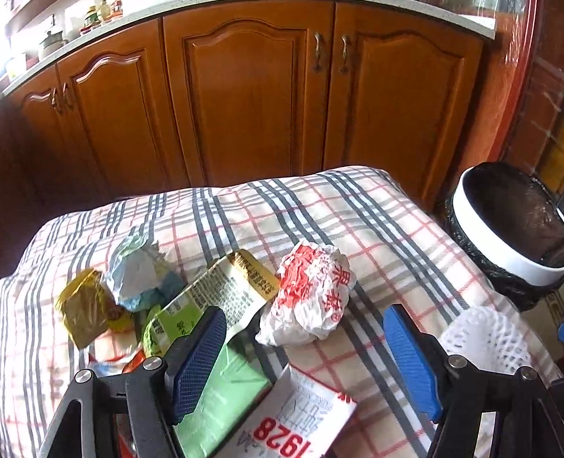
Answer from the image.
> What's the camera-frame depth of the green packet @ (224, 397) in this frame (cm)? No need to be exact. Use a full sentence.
The green packet @ (224, 397) lies at roughly 14 centimetres from the camera.
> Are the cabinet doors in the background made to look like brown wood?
Yes, the cabinet doors have a brown wooden look.
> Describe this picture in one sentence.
A two-fingered gripper with blue pads is over a checked cloth strewn with crumpled wrappers and small packets, with wooden cabinets behind and a lined bin to the right.
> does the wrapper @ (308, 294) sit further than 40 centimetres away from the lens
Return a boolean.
false
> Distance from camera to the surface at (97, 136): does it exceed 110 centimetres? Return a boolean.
false
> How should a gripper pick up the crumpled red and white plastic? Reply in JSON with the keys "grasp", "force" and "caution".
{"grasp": "close the fingers around the middle of the crumpled bundle from both sides", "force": "light", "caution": "it is soft and may squash or slip, so avoid pinching the cloth underneath"}
